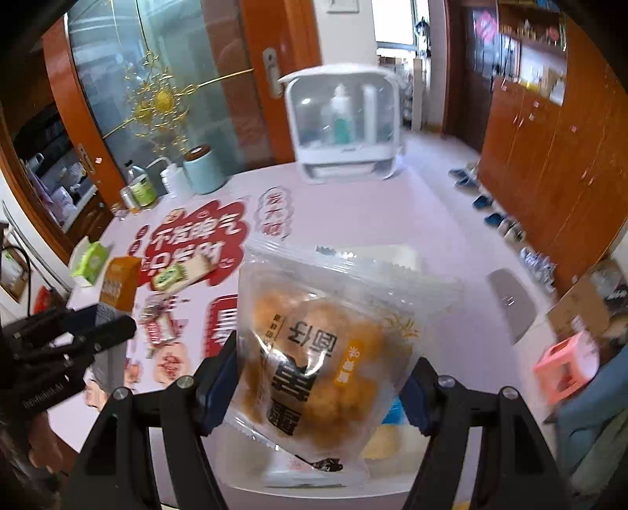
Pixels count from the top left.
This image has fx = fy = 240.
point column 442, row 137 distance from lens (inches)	94.6
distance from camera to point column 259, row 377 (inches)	3.7
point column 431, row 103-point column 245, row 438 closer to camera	point column 245, row 438
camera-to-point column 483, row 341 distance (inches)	11.9
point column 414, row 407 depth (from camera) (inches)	2.9
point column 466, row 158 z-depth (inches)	79.8
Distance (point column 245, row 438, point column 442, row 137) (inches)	132.4
